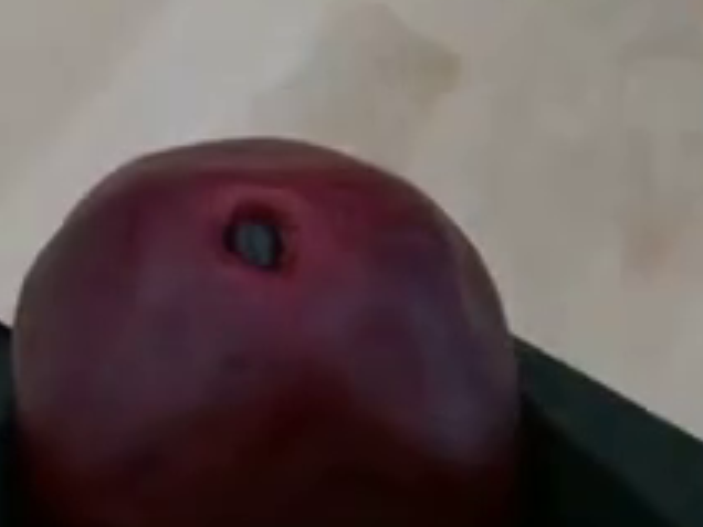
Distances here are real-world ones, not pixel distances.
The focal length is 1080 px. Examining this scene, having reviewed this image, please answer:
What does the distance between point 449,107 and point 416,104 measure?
0.012m

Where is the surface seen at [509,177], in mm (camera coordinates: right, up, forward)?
(52, 30, 382)

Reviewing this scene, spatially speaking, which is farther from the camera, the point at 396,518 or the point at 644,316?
the point at 644,316

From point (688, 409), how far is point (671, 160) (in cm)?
8.7

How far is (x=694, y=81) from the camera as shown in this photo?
416 millimetres

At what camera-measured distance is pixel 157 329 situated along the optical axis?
0.081 metres

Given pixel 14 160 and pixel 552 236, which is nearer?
pixel 14 160

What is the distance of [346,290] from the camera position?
83mm

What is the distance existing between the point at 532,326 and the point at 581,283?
25 millimetres

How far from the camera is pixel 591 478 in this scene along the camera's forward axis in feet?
0.265

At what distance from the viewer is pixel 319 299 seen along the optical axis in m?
0.082

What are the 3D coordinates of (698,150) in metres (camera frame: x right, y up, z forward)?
(0.120, 0.041, 0.407)

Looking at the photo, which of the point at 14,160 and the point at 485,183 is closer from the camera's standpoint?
the point at 14,160

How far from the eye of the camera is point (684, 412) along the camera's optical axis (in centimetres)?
37.6

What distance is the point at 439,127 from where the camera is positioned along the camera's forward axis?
0.379 m

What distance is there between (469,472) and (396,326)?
0.48 inches

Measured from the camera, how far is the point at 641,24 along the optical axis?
416mm

